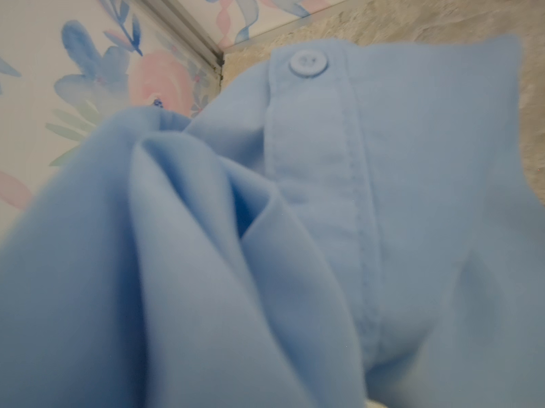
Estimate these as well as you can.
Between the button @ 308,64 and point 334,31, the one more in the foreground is the button @ 308,64.
